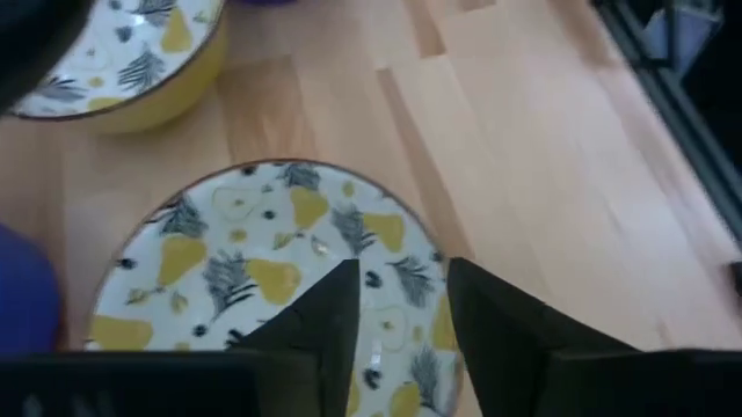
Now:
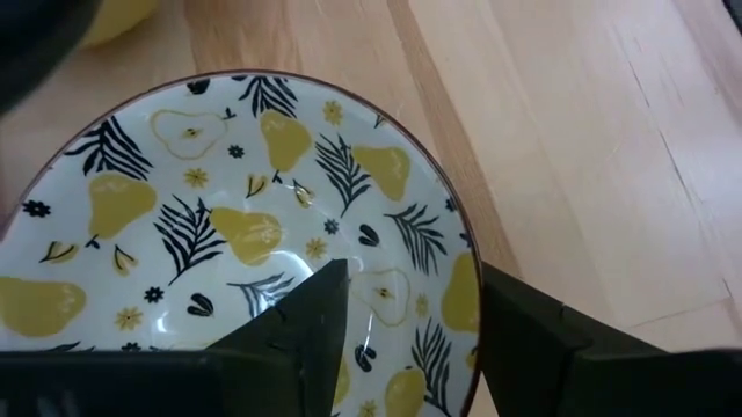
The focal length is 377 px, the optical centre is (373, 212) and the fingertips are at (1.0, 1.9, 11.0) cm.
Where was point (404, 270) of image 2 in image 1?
[401, 307]
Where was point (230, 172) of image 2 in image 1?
[263, 230]
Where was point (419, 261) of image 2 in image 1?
[412, 299]
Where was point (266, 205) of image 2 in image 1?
[289, 256]
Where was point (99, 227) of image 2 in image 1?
[164, 276]
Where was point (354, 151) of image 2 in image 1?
[364, 215]
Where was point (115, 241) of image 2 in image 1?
[174, 287]
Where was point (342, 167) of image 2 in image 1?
[353, 227]
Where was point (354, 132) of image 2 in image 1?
[364, 203]
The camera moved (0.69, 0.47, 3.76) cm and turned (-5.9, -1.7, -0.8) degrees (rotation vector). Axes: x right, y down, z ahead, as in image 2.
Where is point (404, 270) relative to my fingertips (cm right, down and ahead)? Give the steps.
In image 1: (401, 307)
Lens distortion: small
Corrected for the turn = (401, 307) rotated by (5.9, 1.7, 0.8) degrees = (411, 267)
Shift in x = 411 - 404 = 7 px, too small to triangulate
Depth by eye ≈ 11.4 cm
Right of the camera = (x - centre x) * depth / focal length = (404 - 373) * 11.4 / 377 = 0.9 cm
Down from the camera = (y - centre y) * depth / focal length = (270 - 212) * 11.4 / 377 = 1.8 cm
Offset = (right, down, depth) - fingertips = (0.9, 1.8, 11.4) - (1.0, 1.9, 11.0) = (-0.1, -0.1, 0.4) cm
Is that point where the fingertips would close? yes
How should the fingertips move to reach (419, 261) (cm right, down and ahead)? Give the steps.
In image 1: (412, 299)
Lens distortion: small
Corrected for the turn = (412, 299) rotated by (5.9, 1.7, 0.8) degrees = (422, 260)
Shift in x = 422 - 419 = 3 px, too small to triangulate
Depth by eye ≈ 10.9 cm
Right of the camera = (x - centre x) * depth / focal length = (419 - 373) * 10.9 / 377 = 1.3 cm
Down from the camera = (y - centre y) * depth / focal length = (261 - 212) * 10.9 / 377 = 1.4 cm
Offset = (right, down, depth) - fingertips = (1.3, 1.4, 10.9) - (1.0, 1.9, 11.0) = (0.3, -0.5, -0.1) cm
Is that point where the fingertips would close? yes
